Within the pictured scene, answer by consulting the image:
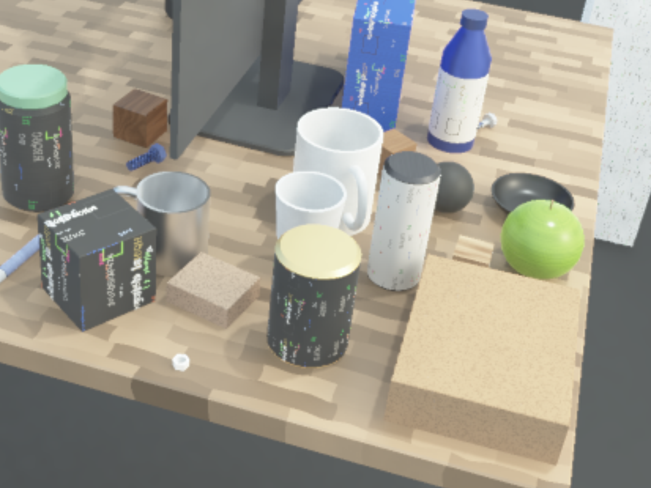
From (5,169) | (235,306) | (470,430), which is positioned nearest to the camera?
(470,430)

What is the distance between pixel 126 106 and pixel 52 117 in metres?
0.172

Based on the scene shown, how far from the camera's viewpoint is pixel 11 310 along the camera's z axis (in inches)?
37.93

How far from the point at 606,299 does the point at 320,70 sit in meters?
1.371

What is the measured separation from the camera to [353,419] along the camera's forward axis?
902 millimetres

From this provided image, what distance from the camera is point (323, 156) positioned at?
3.434 ft

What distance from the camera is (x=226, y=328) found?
38.31 inches

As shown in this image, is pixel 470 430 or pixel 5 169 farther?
pixel 5 169

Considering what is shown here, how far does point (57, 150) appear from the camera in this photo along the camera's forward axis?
3.437 feet

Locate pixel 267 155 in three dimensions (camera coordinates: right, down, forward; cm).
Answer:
(-6.7, -10.2, 121.7)

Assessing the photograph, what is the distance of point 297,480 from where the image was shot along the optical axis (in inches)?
78.39

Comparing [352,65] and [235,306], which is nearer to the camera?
[235,306]

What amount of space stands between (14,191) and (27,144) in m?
0.063

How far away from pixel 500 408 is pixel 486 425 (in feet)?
0.078

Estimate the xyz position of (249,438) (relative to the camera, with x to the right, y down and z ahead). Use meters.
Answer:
(-0.146, 0.375, 2.061)

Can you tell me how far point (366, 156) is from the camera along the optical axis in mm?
1054

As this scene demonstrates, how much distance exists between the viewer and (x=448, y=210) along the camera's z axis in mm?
1135
